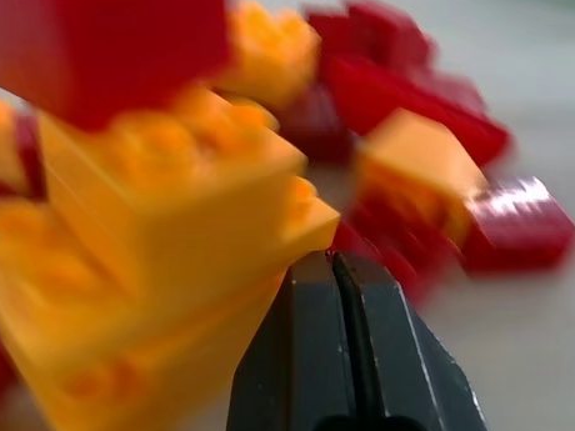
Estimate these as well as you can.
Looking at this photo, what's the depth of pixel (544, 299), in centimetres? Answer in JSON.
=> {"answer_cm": 12.6}
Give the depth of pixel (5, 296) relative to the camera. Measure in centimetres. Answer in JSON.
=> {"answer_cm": 8.2}
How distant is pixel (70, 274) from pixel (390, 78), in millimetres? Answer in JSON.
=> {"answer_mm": 126}
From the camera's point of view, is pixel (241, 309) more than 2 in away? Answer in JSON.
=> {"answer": true}
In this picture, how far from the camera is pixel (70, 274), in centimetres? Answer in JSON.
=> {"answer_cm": 8.1}
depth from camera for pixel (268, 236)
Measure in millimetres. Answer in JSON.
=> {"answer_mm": 88}
